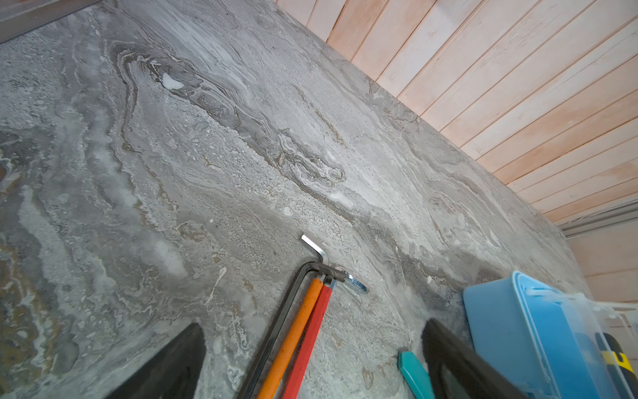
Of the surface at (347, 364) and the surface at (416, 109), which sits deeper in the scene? the surface at (416, 109)
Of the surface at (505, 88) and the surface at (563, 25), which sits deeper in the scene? the surface at (505, 88)
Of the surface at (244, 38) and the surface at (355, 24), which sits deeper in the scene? the surface at (355, 24)
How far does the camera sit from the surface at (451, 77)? 48.6 centimetres
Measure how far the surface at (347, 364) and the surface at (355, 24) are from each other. 53.7 centimetres
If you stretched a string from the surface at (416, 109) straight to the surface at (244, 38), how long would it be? 41.1 centimetres
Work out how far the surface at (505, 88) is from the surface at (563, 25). 10.9 centimetres
